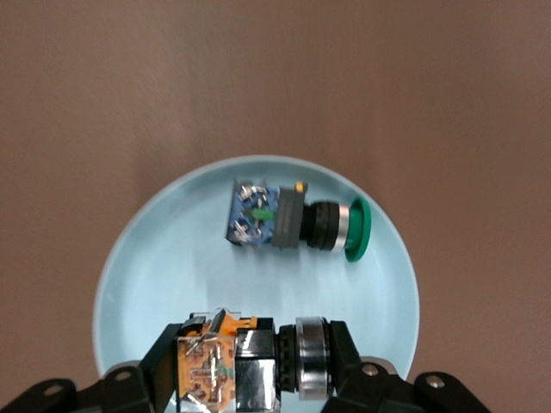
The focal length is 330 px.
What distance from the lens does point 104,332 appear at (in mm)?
177

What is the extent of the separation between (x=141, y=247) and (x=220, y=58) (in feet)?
0.41

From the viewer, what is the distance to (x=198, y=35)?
0.682 ft

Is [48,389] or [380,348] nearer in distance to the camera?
[48,389]

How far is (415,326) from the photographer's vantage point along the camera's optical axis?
0.658 feet

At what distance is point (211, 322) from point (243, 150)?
0.11 metres

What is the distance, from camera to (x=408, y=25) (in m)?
0.23

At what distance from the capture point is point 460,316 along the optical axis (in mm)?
225

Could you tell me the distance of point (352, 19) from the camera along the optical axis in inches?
8.76

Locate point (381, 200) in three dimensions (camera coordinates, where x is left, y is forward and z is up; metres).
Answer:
(-0.069, 0.221, 0.006)

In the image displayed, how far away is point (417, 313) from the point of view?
0.20 meters

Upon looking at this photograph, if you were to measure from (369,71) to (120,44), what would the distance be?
159mm

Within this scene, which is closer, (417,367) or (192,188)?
(192,188)

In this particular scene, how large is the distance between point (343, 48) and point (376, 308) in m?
0.17

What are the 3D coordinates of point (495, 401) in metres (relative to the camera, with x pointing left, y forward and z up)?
(-0.148, 0.226, -0.130)

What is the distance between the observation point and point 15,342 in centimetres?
18.7
